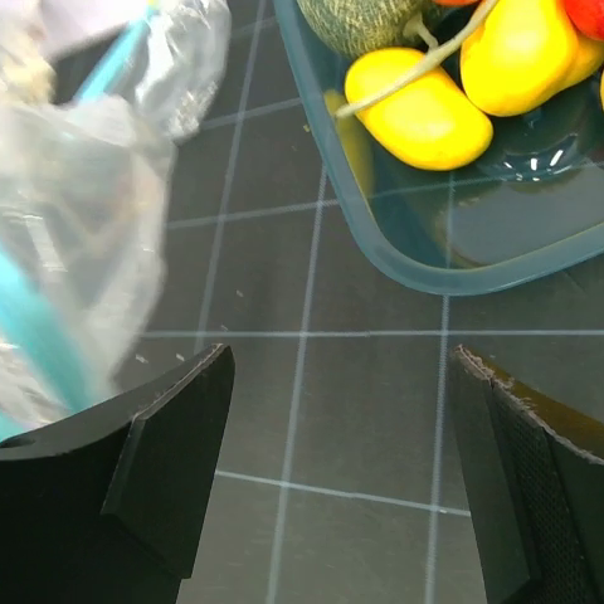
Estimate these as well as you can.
fingertip plane to the yellow lemons at (x=420, y=120): 8.3 inches
the yellow lemons at (x=420, y=120) left or right of hand: right
